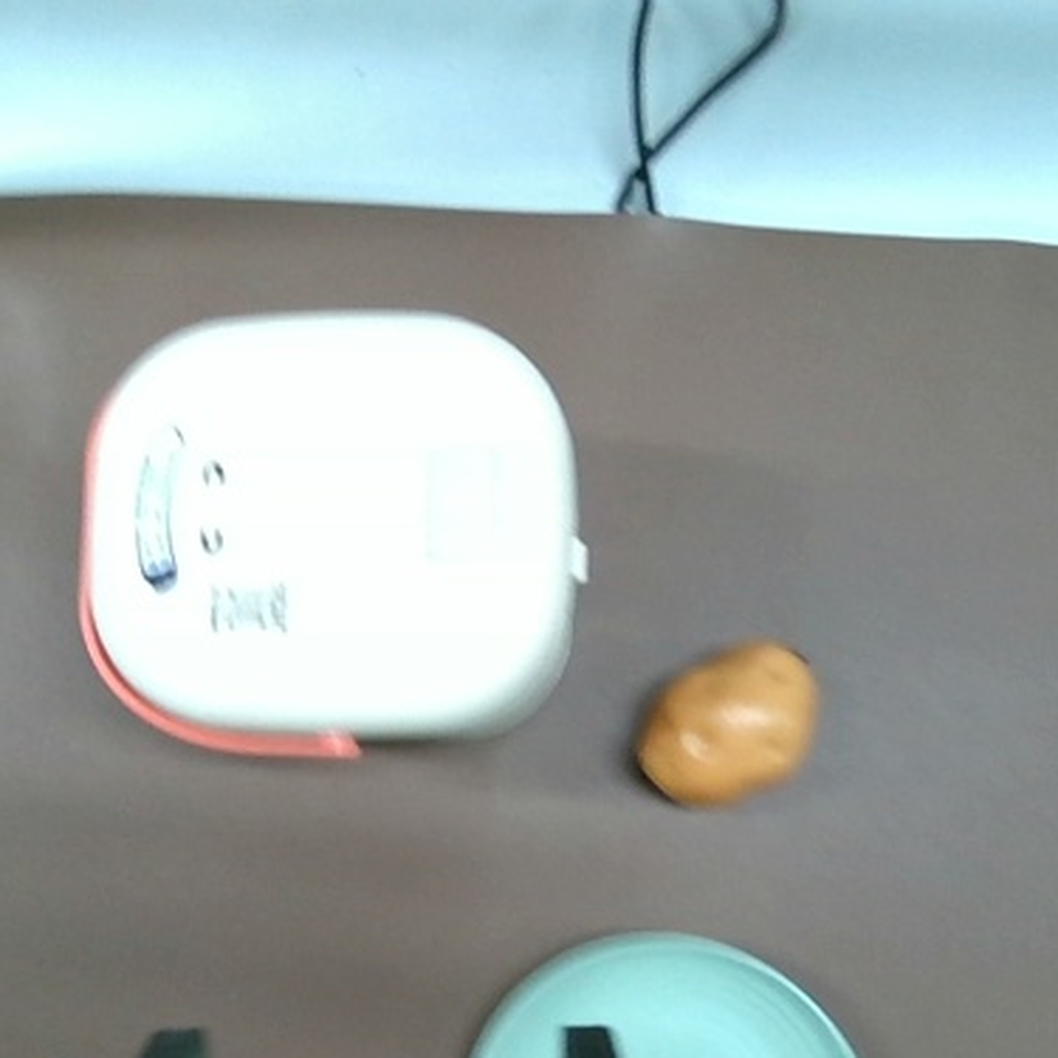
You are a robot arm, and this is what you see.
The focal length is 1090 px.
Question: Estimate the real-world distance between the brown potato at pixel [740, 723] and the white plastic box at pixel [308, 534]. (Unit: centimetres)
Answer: 23.3 centimeters

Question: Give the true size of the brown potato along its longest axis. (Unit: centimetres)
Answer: 9.4 centimeters

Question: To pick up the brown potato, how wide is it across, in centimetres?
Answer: 6.5 centimeters

